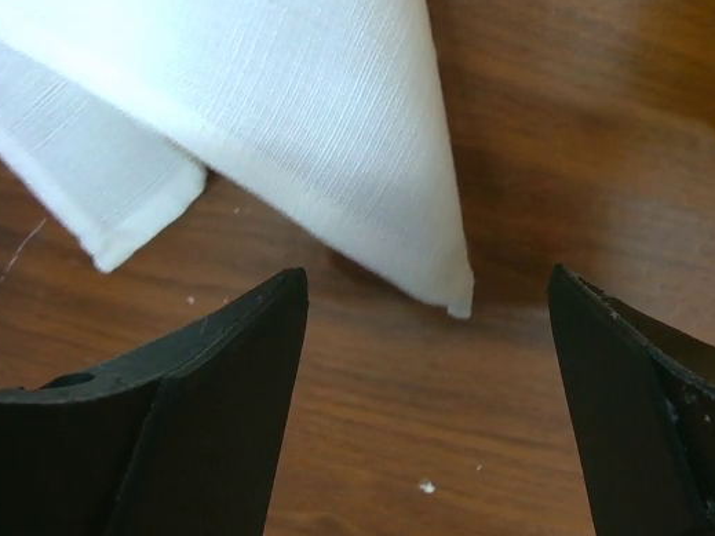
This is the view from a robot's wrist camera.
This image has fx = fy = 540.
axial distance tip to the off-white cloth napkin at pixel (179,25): 3.1cm.
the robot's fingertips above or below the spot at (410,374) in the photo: Above.
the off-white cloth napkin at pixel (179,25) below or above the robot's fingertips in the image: Above.
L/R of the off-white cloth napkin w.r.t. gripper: Left.
